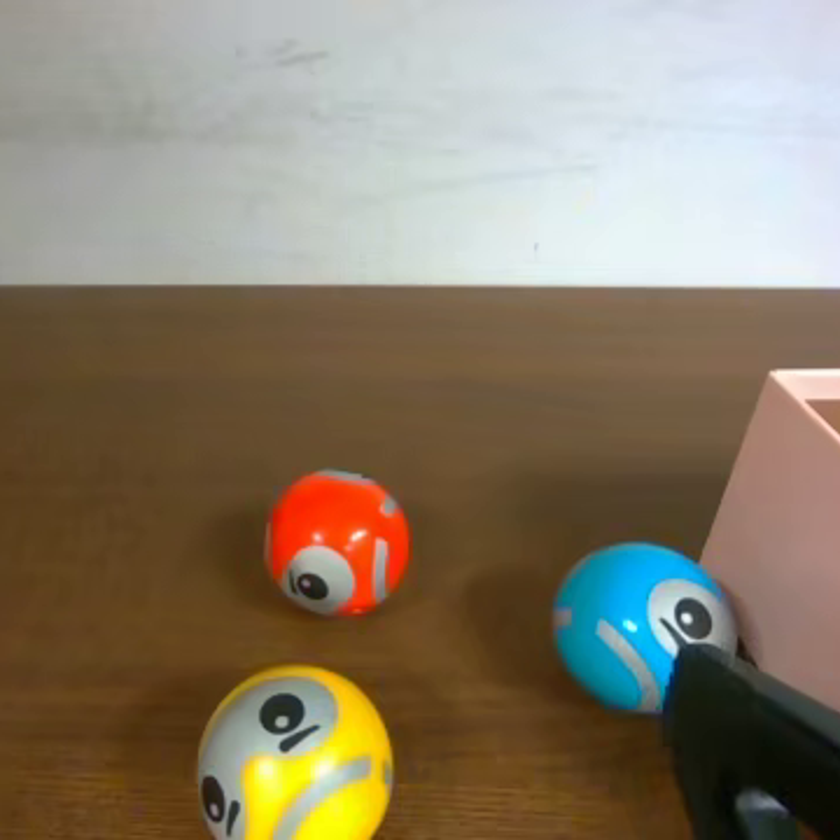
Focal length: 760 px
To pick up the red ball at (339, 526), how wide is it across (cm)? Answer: Roughly 5.5 centimetres.
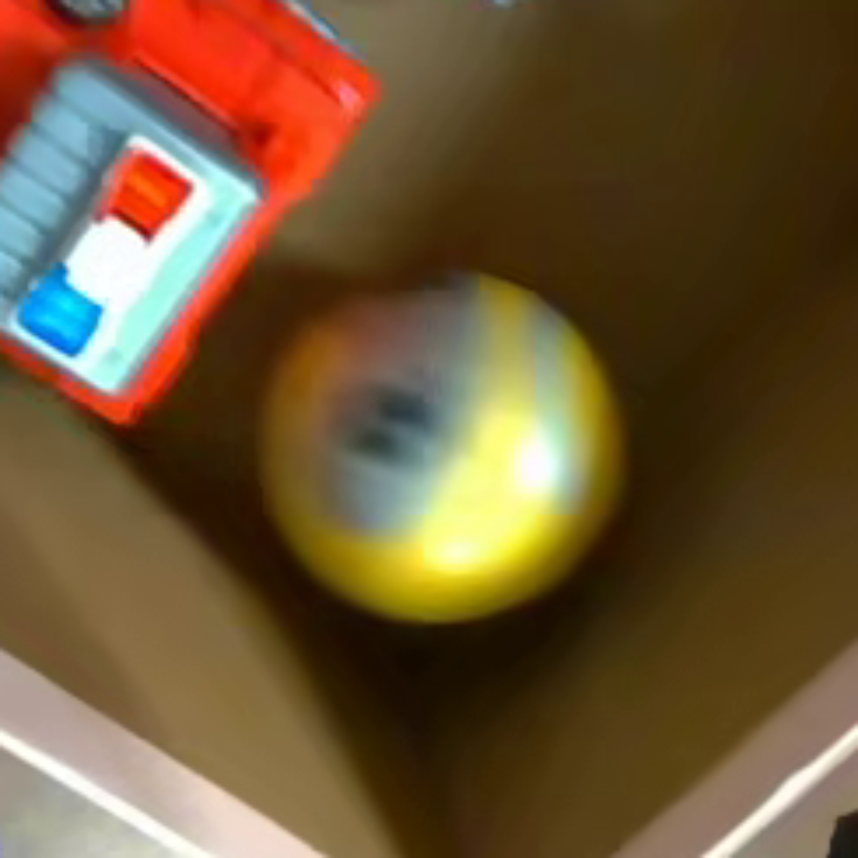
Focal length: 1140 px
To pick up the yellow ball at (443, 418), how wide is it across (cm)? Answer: Roughly 5.9 centimetres.
